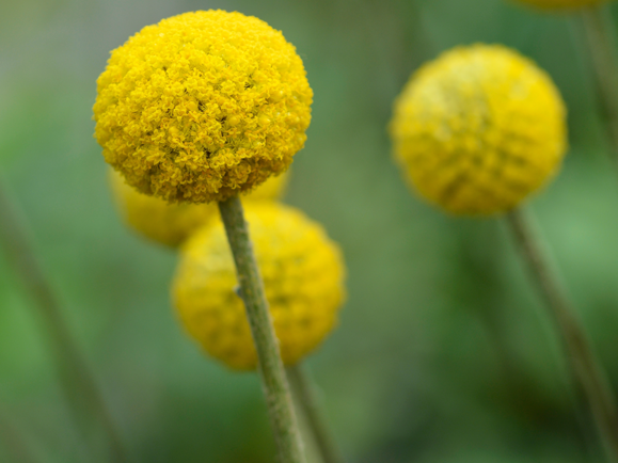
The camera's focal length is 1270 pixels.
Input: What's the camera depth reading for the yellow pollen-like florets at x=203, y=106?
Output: 15.2 centimetres
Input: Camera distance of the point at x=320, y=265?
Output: 19.4 centimetres
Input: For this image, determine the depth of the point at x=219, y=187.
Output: 15.1 centimetres
